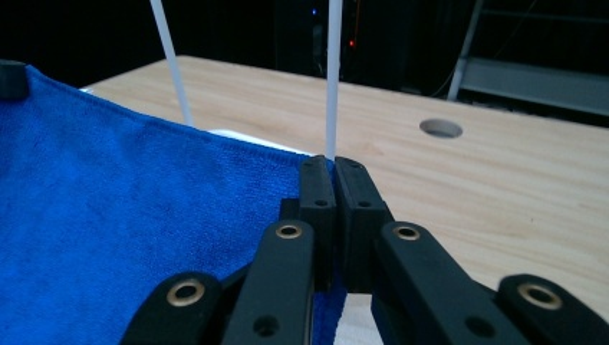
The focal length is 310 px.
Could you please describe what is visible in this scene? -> A black gripper with closed fingers is holding the edge of a blue cloth above a light wooden table. Another dark object touches the cloth's far corner at the left edge, and two thin white rods stand behind it. The table has a round hole in its surface, and the background is mostly dark.
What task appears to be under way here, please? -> Handling or spreading out a cloth
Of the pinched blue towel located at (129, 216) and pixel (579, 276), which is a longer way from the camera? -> Pixel (579, 276).
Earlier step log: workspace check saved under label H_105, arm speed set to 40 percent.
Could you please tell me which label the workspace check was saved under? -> The workspace check was saved under label H_105.
